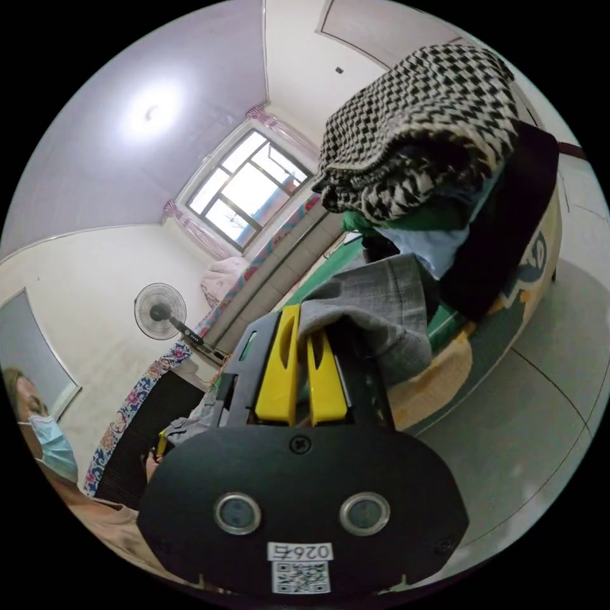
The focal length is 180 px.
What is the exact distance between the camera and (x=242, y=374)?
72 millimetres

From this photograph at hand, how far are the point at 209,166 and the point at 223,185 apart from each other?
0.57 m

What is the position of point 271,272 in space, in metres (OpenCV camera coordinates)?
(-0.330, -0.352, 1.651)

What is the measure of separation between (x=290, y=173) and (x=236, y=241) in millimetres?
1839

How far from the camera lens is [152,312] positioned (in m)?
1.31

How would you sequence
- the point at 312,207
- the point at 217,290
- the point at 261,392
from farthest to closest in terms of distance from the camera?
the point at 217,290 > the point at 312,207 > the point at 261,392

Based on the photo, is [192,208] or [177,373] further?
[192,208]

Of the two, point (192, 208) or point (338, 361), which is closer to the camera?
point (338, 361)

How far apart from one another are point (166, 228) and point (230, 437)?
179.64 inches

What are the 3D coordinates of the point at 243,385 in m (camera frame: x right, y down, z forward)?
(-0.026, 0.031, 0.068)

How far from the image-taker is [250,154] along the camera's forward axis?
2.76 m

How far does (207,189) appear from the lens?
9.795 ft

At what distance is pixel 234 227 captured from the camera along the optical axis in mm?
3431

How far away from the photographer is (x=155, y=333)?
1.33 m

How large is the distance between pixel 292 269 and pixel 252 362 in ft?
5.34

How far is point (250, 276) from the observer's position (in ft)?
5.43

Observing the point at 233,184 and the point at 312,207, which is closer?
the point at 312,207

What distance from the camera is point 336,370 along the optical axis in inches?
2.95

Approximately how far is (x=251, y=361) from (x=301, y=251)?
5.264ft

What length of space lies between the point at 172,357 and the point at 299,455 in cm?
214.7

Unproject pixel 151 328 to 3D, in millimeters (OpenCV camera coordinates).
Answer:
(-1463, 182, 1305)

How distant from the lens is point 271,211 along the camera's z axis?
337.8 centimetres

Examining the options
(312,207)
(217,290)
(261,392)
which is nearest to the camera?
(261,392)
